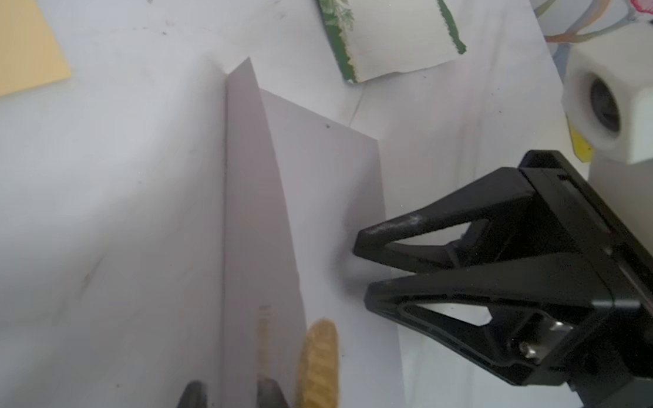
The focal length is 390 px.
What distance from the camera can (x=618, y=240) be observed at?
18.1cm

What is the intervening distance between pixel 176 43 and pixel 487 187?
0.151 meters

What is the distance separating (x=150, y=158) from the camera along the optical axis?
0.133m

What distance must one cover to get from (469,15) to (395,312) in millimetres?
339

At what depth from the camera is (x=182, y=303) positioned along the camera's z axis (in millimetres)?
133

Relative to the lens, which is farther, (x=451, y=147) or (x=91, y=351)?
(x=451, y=147)

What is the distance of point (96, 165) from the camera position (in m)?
0.118

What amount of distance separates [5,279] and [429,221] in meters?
0.166

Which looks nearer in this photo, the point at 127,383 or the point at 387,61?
the point at 127,383

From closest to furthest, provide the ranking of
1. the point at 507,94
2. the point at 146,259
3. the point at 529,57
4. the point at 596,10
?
the point at 146,259 < the point at 507,94 < the point at 529,57 < the point at 596,10

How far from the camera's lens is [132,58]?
0.135 metres

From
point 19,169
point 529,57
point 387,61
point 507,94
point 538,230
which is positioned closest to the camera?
point 19,169

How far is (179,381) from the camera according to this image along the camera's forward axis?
127 millimetres

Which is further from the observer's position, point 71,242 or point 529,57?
point 529,57

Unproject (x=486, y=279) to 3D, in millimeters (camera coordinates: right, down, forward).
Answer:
(58, 26, 169)

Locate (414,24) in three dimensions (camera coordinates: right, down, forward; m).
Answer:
(0.064, -0.129, 0.319)

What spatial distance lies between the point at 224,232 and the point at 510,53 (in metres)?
0.440

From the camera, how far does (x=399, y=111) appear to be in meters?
0.277

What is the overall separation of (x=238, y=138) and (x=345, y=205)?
0.070m

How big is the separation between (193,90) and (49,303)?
0.092 meters

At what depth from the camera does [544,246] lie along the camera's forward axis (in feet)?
0.631

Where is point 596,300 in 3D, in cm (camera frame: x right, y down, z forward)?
(8.8, 3.0, 16.1)

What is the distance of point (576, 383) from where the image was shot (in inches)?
7.49
